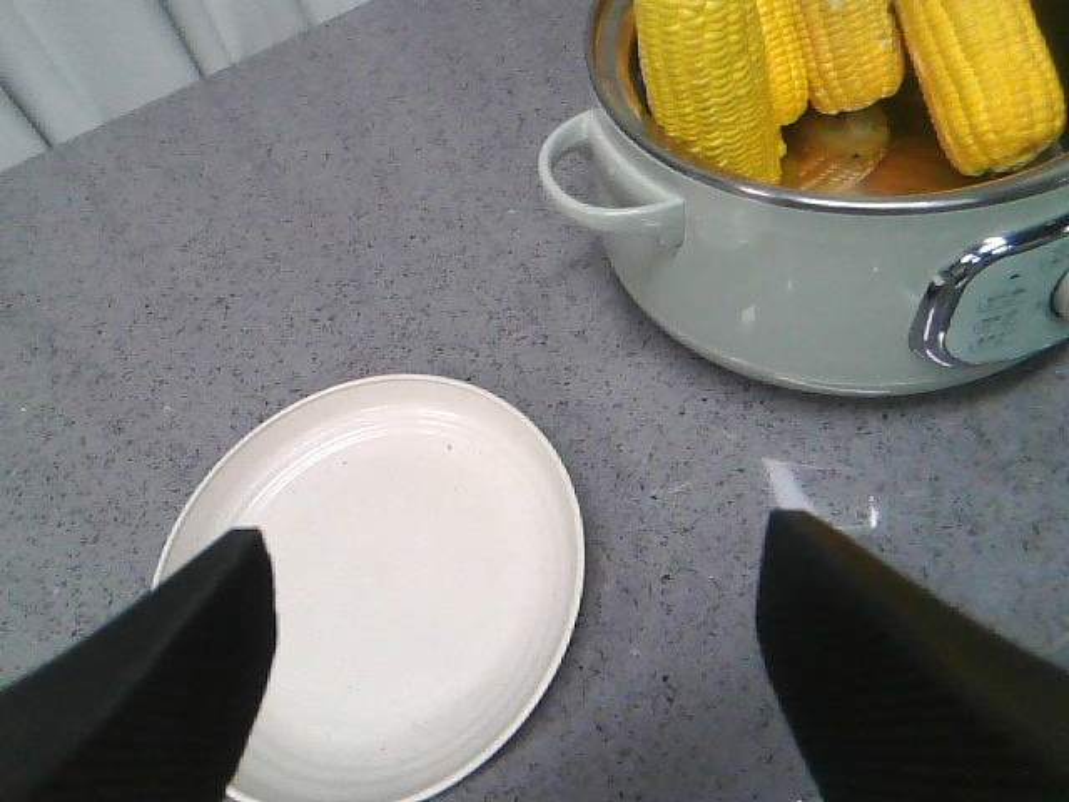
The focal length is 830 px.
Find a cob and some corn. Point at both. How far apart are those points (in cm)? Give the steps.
Cob: at (856, 62), depth: about 37.7 cm
Corn: at (977, 50), depth: about 34.3 cm
Offset in the image plane: about 3.7 cm
Depth offset = 37.7 - 34.3 = 3.4 cm
Distance = sqrt(offset in the image plane^2 + depth offset^2) = sqrt(3.7^2 + 3.4^2) = 5.0 cm
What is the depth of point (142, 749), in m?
0.073
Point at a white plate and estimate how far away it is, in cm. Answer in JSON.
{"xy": [413, 508], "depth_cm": 39.5}
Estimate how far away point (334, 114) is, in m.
0.607
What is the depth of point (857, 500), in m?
0.364
